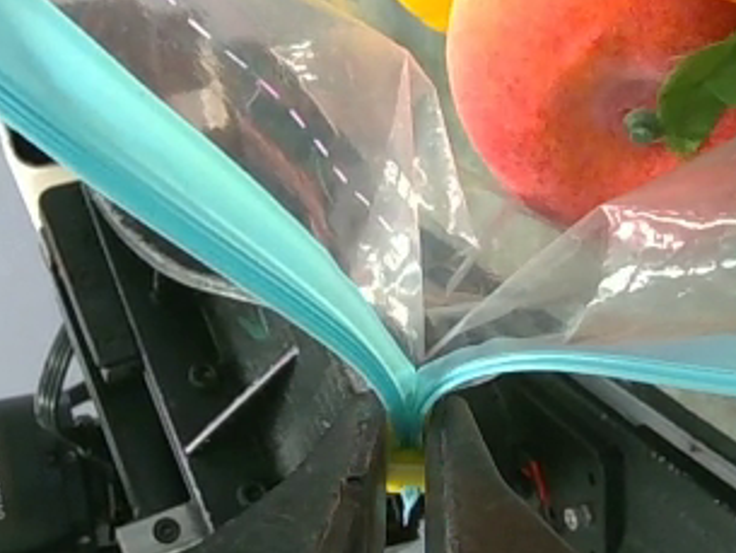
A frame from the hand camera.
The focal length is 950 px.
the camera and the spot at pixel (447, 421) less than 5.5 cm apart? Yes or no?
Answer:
no
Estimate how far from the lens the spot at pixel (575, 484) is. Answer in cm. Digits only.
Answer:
41.3
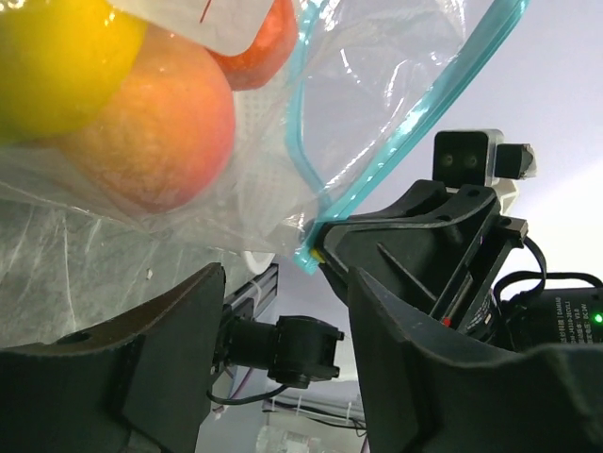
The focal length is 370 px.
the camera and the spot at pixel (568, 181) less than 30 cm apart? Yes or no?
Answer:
no
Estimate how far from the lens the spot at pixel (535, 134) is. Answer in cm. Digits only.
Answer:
66.9
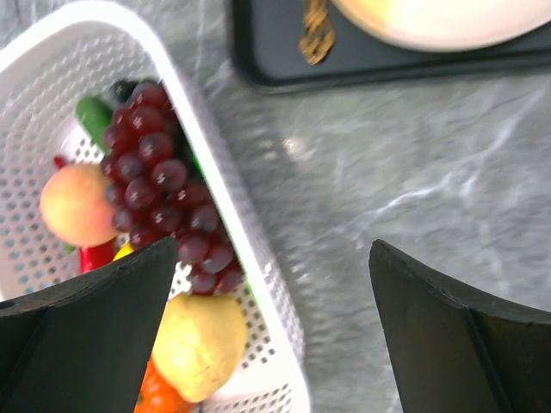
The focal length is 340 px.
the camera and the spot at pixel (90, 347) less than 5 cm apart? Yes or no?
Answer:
no
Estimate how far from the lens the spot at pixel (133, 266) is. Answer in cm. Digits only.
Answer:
10.9
